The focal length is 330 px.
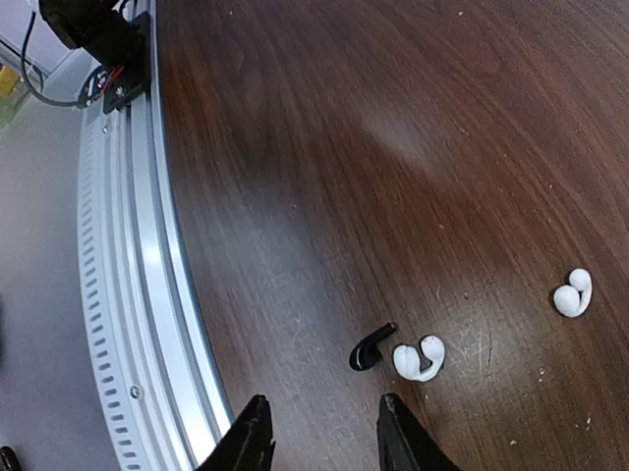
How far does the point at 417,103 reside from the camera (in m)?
0.21

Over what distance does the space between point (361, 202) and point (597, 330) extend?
16.9 centimetres

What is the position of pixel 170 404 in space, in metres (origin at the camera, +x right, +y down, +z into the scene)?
(-0.107, 0.124, 0.202)

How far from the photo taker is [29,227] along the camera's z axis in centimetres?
32.2

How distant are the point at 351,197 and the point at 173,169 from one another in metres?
0.16

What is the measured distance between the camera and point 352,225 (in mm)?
203

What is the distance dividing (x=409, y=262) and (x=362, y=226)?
0.119 feet

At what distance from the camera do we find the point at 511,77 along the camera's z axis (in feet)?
0.66

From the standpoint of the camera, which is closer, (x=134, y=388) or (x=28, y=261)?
(x=134, y=388)

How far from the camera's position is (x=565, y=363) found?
5.65 inches

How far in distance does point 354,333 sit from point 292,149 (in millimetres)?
132

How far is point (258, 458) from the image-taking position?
0.249 feet

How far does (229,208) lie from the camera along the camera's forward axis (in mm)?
233

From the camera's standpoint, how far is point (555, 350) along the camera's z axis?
14.8 centimetres

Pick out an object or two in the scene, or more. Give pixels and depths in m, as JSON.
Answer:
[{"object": "black earbud", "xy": [371, 347], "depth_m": 0.179}, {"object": "white earbud", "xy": [405, 362], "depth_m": 0.166}]

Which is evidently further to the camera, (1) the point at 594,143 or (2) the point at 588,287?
(1) the point at 594,143

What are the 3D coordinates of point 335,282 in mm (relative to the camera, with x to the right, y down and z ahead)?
(10, 29, 196)

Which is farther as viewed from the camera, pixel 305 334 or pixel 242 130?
pixel 242 130
